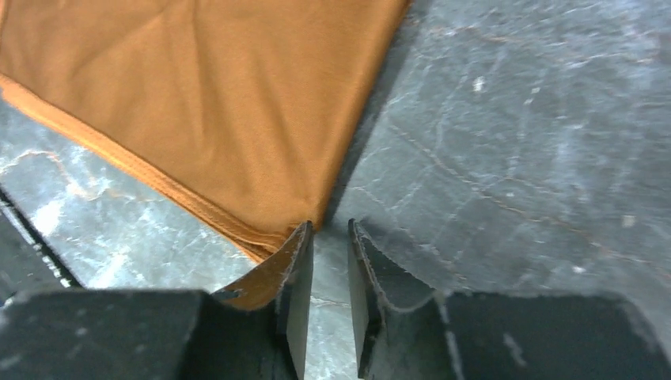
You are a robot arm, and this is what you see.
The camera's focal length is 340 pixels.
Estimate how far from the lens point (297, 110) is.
0.157 m.

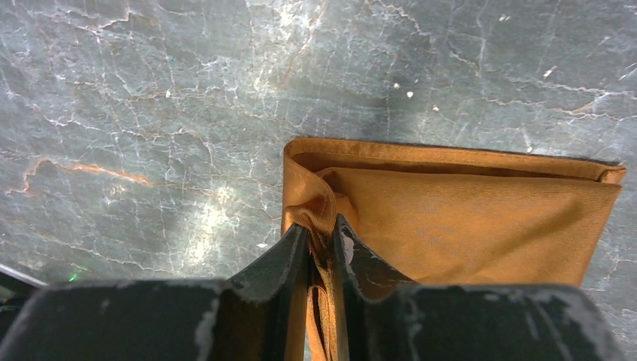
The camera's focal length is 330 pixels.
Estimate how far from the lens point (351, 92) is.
0.151 m.

